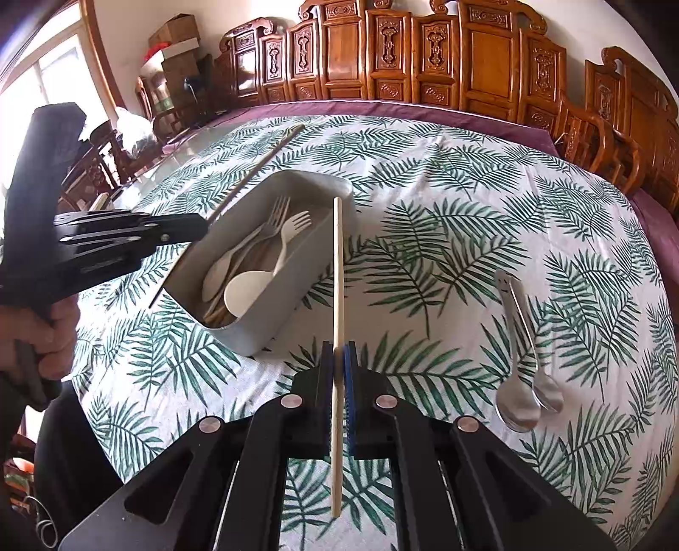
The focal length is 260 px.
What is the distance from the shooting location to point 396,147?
16.48 inches

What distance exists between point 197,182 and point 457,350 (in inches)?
21.50

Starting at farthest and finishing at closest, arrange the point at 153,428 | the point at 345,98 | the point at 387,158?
the point at 345,98, the point at 387,158, the point at 153,428

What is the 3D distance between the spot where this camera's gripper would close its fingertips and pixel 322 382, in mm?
39

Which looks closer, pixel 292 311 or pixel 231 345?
pixel 231 345

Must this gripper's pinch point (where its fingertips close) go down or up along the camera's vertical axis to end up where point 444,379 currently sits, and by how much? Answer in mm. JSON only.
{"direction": "down", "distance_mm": 37}

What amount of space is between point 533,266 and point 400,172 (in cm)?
23.4

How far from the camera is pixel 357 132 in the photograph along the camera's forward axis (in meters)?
0.482

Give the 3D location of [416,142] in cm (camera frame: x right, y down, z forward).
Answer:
(14.9, -27.3, 42.6)

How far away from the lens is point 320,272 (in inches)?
10.32

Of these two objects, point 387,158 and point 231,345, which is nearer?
point 231,345

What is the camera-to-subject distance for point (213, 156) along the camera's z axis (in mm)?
549

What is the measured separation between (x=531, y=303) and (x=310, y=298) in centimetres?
22.2

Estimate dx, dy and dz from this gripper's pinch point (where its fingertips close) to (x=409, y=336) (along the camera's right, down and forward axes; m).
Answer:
(0.059, 0.006, 0.082)

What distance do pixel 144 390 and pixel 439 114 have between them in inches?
45.28

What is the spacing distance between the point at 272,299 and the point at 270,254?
0.322 ft

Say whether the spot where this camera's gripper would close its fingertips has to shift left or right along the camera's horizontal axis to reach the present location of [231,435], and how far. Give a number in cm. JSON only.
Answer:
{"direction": "left", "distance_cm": 3.5}

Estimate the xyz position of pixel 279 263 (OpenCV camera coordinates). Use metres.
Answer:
(-0.057, -0.022, 0.252)

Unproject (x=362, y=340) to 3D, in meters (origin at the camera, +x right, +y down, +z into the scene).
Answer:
(0.020, 0.046, 0.217)

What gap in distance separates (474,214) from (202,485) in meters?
0.350

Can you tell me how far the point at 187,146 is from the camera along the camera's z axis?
2.248 ft

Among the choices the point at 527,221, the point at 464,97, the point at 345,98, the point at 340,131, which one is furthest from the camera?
the point at 345,98

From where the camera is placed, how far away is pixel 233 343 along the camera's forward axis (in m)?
0.200

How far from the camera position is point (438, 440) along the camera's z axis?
6.6cm

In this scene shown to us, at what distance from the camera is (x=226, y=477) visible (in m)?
0.056

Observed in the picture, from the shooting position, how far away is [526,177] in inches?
12.96

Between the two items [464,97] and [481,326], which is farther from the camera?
[464,97]
